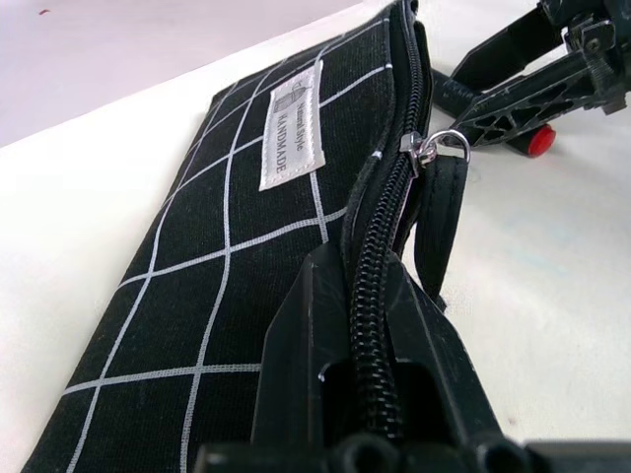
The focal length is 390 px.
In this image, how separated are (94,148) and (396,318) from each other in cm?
22.4

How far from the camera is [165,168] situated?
0.214 meters

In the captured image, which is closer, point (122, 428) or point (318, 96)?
point (122, 428)

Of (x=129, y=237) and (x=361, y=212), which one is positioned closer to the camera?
(x=361, y=212)

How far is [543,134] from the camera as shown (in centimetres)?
20.9

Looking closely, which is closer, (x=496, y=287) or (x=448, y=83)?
(x=496, y=287)

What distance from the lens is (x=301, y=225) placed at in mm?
118

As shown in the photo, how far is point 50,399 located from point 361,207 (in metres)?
0.121

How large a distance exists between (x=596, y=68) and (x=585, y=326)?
11.2cm

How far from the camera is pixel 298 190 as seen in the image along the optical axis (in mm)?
127

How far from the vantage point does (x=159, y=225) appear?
0.560ft

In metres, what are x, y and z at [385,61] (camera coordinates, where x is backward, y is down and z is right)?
(-0.128, -0.058, 0.023)

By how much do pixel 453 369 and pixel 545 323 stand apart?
113mm

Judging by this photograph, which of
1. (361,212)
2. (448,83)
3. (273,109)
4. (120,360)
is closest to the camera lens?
(361,212)

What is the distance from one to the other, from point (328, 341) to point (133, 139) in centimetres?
21.6

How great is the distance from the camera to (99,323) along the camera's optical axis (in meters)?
0.145

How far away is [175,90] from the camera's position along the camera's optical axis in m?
0.275

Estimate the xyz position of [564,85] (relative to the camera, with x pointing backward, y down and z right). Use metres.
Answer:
(-0.175, -0.070, 0.113)

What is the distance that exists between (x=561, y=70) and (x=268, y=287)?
16.4 centimetres

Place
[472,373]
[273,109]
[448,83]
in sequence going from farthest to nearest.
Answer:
[448,83], [273,109], [472,373]

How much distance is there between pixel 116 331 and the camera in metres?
0.137

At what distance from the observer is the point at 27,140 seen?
0.748ft

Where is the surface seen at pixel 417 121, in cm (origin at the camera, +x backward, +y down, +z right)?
(-10.1, -3.0, 2.7)
